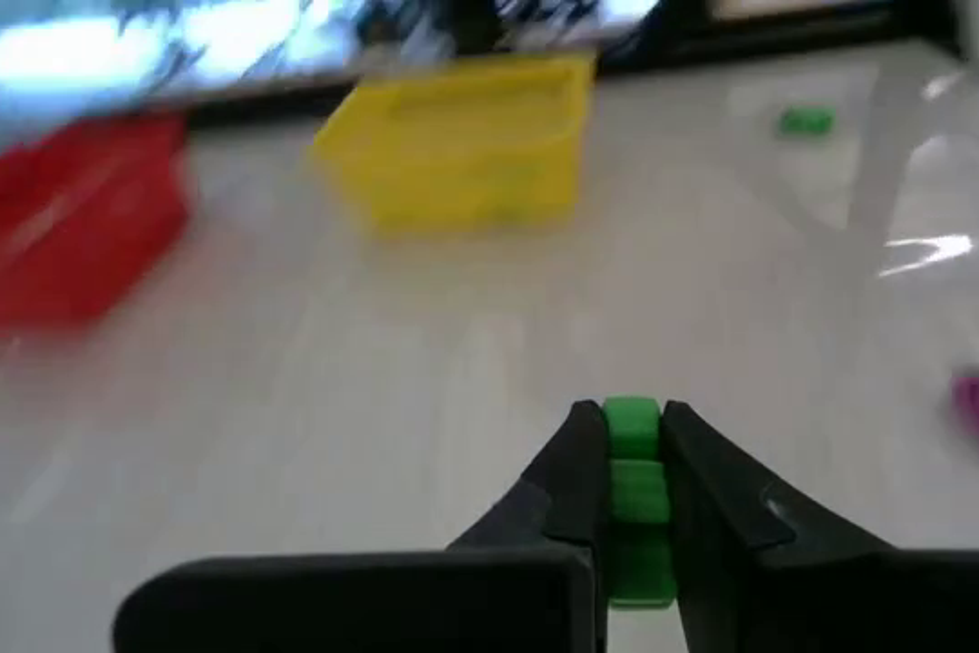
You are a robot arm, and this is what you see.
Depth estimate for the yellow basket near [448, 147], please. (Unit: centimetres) 30.9
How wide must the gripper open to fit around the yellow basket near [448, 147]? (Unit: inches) 5.4
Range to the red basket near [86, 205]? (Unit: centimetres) 30.0
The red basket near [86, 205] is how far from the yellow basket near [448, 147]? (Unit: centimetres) 18.8
